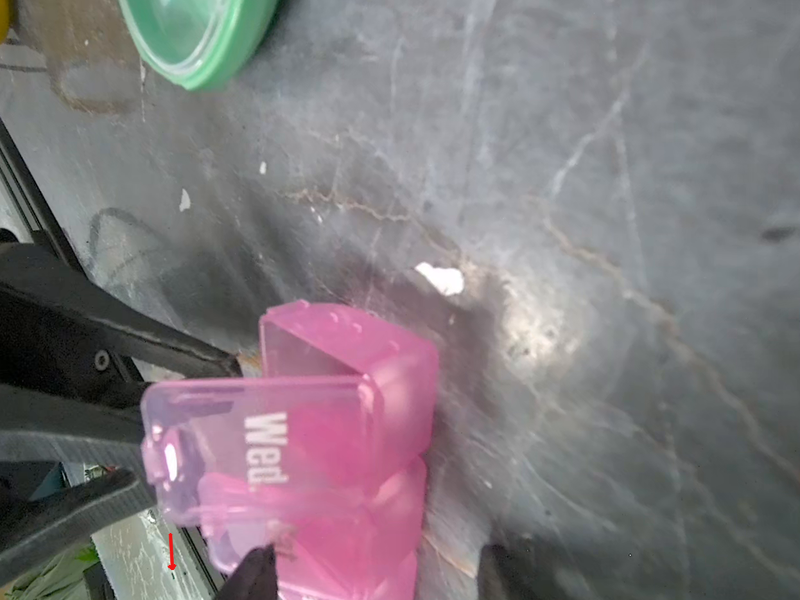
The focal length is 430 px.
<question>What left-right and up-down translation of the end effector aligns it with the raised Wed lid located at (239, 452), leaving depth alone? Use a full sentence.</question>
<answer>Along its own axes, the gripper should go toward the raised Wed lid located at (239, 452) by 0.027 meters left and 0.029 meters up.</answer>
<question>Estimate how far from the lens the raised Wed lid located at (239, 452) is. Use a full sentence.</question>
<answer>The camera is separated from the raised Wed lid located at (239, 452) by 0.083 meters.</answer>
